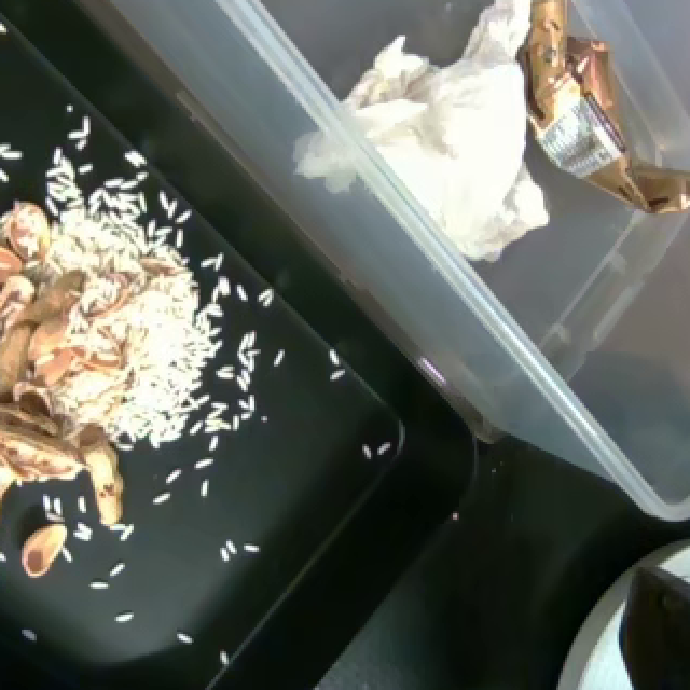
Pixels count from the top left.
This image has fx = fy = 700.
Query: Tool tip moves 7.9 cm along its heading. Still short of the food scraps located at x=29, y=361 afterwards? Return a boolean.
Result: true
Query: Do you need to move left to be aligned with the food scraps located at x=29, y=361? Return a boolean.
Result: true
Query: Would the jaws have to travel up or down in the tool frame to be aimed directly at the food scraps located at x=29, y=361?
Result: down
